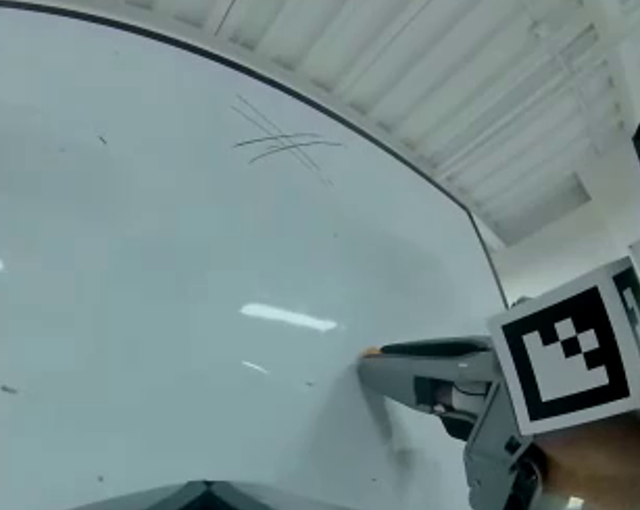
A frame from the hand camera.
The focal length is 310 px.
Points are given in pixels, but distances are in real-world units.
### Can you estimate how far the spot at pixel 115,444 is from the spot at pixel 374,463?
Roughly 19.7 centimetres.

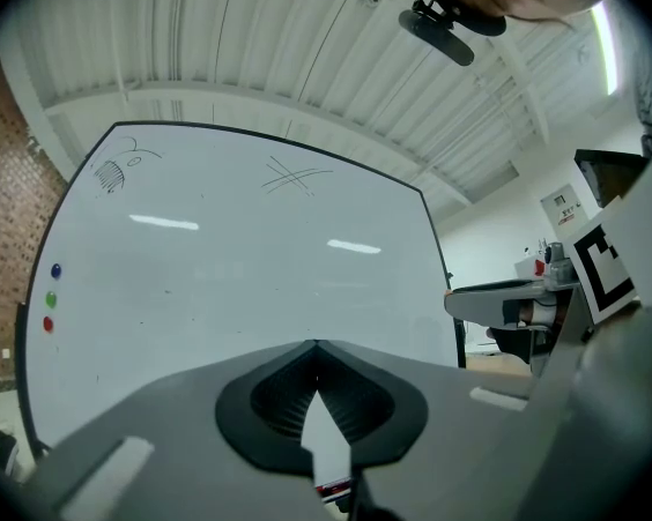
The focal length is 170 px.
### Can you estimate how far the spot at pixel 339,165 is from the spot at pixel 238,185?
Roughly 33.0 centimetres.

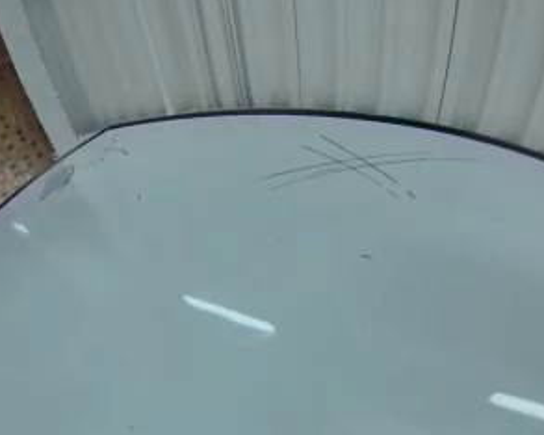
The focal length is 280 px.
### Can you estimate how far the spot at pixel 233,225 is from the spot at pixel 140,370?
Roughly 12.7 centimetres.

